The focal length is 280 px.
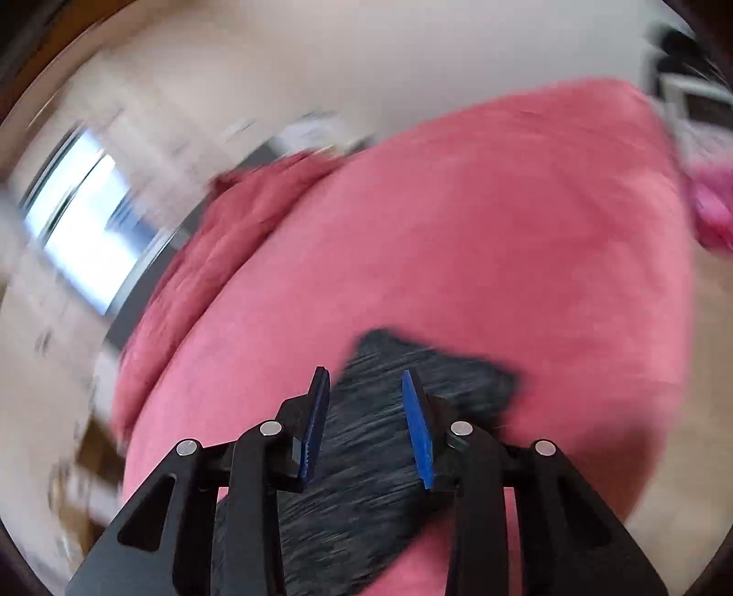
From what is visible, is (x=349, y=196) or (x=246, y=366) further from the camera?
(x=349, y=196)

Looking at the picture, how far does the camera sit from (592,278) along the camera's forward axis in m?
0.155

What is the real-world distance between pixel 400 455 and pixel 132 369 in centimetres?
125.4

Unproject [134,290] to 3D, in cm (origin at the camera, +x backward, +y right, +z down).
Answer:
(-138.2, -149.8, -10.4)

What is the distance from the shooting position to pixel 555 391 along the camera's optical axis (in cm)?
13.4

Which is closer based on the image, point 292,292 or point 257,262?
point 292,292

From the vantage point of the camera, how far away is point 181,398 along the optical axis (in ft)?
1.828

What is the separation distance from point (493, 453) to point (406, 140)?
892 millimetres

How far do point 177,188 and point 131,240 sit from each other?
20.16 inches

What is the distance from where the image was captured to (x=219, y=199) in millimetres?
1383

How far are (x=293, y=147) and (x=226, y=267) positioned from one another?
1.248 m

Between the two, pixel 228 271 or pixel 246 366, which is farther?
pixel 228 271

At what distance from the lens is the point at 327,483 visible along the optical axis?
18.3cm

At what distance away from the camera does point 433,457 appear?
69 mm

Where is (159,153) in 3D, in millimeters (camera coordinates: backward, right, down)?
(-1292, -1365, -1011)

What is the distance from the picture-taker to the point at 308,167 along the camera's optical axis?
3.776 ft

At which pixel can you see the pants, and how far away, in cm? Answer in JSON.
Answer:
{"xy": [435, 381], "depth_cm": 18.6}

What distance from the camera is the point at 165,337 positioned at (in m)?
0.929
